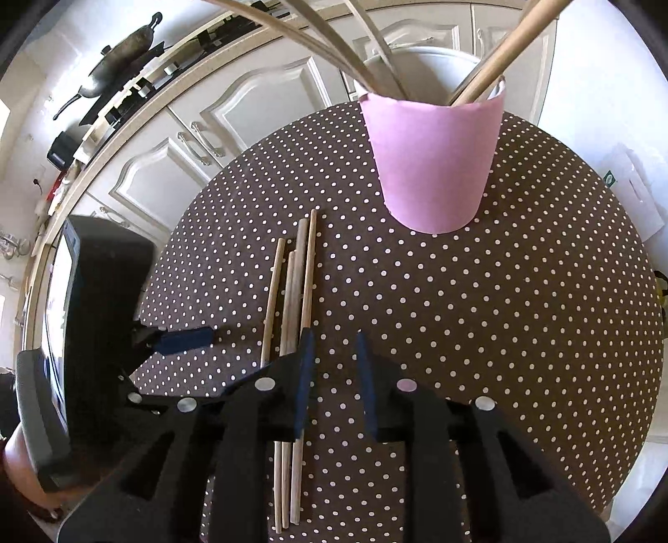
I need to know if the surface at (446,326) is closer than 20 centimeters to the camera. Yes.
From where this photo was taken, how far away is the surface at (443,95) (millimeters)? 121 millimeters.
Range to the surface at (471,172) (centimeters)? 12.0 centimeters.
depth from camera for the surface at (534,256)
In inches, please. 5.7 inches.
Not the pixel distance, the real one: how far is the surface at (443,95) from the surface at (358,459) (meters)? 0.236 meters.
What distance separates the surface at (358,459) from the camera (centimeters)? 13.3 centimeters.
